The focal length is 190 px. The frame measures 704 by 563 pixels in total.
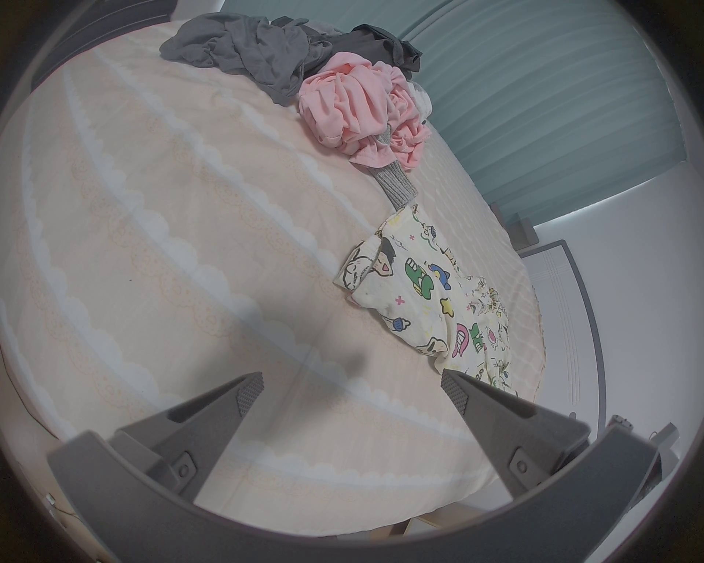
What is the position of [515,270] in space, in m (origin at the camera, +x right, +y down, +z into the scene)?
(0.817, -0.057, 0.765)

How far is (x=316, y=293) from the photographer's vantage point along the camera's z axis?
0.16 m

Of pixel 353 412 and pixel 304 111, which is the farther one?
pixel 304 111

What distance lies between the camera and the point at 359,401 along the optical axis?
0.15 m

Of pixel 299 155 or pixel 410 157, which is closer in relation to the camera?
pixel 299 155

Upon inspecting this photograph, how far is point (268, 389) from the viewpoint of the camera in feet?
0.37

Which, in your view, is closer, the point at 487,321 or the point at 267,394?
the point at 267,394

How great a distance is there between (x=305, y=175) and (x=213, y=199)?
9.9 cm

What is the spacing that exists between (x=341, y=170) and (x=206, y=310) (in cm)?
21.4

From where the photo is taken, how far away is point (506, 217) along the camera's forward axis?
138.8cm

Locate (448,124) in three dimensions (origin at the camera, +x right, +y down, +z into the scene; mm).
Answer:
(664, -1076, 973)

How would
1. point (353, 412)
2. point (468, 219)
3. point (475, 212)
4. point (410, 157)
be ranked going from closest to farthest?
point (353, 412), point (410, 157), point (468, 219), point (475, 212)

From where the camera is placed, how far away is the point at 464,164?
1.15 metres

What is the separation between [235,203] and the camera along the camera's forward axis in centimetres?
13.1

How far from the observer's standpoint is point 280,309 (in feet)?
0.44

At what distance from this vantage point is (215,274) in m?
0.11

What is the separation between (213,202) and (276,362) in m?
0.13

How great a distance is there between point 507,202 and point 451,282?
5.649ft

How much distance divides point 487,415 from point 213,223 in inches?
7.47

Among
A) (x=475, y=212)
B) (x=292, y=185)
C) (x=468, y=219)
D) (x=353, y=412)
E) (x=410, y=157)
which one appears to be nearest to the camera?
(x=353, y=412)

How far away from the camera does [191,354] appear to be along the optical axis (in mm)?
89

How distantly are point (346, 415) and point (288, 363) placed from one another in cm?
7.0

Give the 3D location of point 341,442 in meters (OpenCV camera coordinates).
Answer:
(-0.008, 0.134, 0.129)
